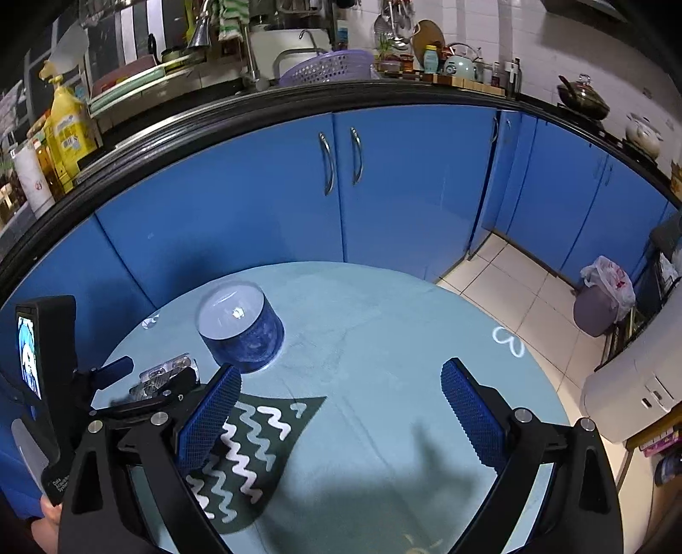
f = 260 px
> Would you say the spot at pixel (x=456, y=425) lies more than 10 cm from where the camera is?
yes
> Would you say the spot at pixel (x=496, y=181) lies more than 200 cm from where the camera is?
no
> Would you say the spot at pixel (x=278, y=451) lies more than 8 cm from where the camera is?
yes
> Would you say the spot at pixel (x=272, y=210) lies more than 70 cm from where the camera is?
no
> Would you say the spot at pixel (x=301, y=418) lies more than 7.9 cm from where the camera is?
yes
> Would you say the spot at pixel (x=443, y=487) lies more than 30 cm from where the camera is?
no
